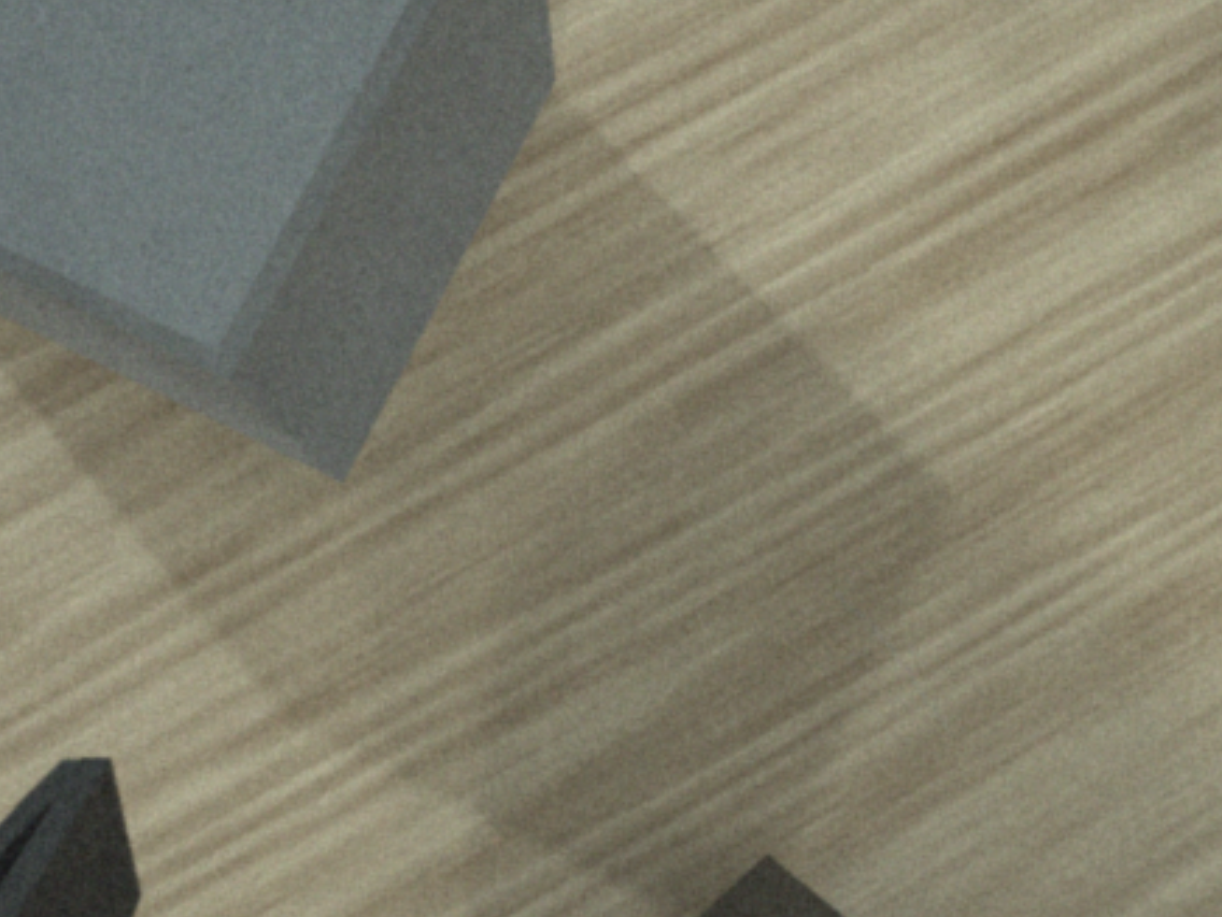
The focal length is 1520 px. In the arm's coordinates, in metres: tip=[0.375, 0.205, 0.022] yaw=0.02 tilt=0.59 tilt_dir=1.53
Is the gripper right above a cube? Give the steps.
Cube: at (175, 102)
Where the gripper would land: (708, 783)
Offset right in the image ≈ -0.040 m
Offset up in the image ≈ 0.052 m
Image right, in the arm's axes = (cos(yaw), sin(yaw)) = (cos(0.02), sin(0.02)) = (1.000, 0.020)
Image up, in the arm's axes = (-sin(yaw), cos(yaw)) = (-0.020, 1.000)
Move = offset right × image right + offset up × image up = -0.040 × (1.000, 0.020) + 0.052 × (-0.020, 1.000) = (-0.041, 0.051) m
New position = tip + move = (0.375, 0.205) + (-0.041, 0.051) = (0.334, 0.256) m
Distance to move = √((-0.041)² + 0.051²) = 0.065 m
Lined up (within 0.02 m)? 0.065 ≥ 0.02, so no
